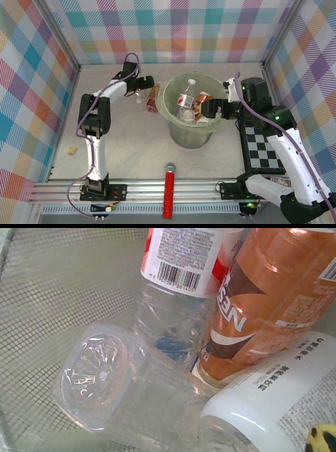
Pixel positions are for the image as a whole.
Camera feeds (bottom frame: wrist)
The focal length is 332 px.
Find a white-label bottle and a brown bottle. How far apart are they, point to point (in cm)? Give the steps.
White-label bottle: pixel (291, 410), depth ≈ 18.3 cm
Brown bottle: pixel (287, 275), depth ≈ 16.8 cm
Difference in the image plane ≈ 7.4 cm
Depth difference = 18.3 - 16.8 = 1.5 cm
Distance = sqrt(difference in the image plane^2 + depth difference^2) = sqrt(7.4^2 + 1.5^2) = 7.6 cm
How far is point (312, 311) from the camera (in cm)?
18.1
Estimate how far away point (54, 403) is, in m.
0.213
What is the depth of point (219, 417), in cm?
18.9
